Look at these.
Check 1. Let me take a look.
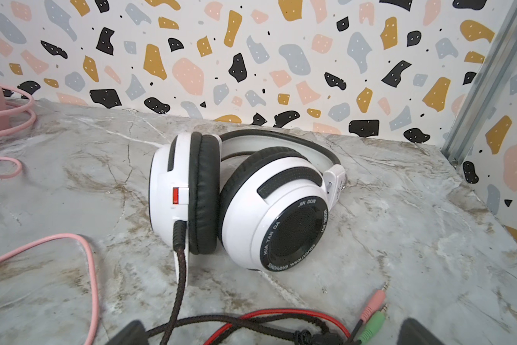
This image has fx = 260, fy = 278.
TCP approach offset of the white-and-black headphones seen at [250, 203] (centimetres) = 9.3
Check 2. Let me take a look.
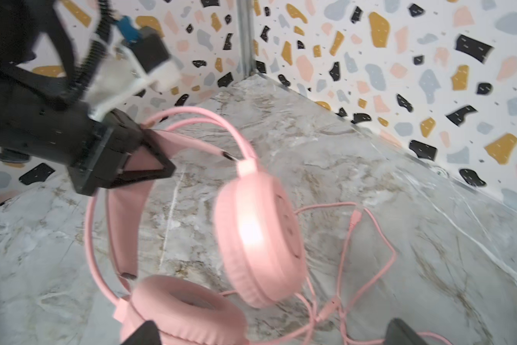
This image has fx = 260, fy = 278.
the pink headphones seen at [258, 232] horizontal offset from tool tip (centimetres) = left: 0.9
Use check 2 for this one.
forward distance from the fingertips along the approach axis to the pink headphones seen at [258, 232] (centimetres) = 8.6
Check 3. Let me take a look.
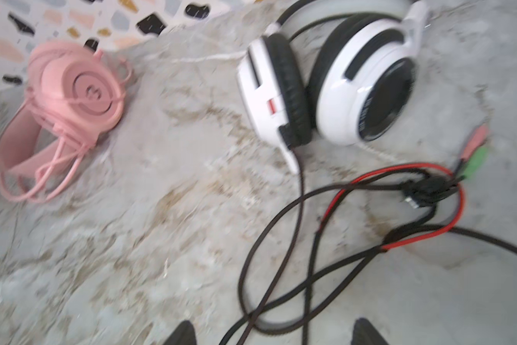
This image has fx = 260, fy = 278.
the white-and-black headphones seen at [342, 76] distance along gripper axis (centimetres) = 13.9
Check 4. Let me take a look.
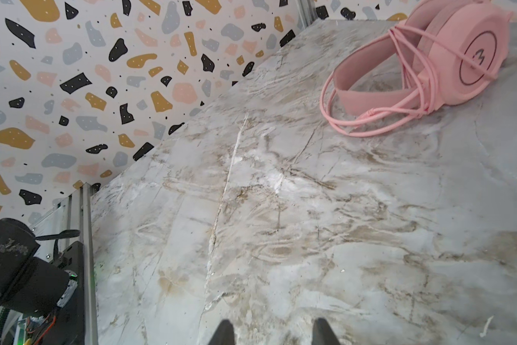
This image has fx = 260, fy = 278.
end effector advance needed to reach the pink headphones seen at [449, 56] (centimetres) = 24.0
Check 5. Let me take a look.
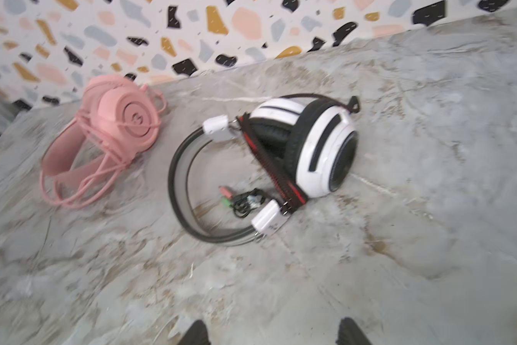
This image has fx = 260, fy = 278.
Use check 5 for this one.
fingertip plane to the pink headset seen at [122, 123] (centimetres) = 33.3
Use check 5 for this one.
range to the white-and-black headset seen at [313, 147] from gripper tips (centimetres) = 18.3
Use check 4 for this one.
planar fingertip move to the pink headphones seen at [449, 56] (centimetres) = right: 19.1; up: 7.7
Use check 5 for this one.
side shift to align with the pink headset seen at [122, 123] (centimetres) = left: 22.6
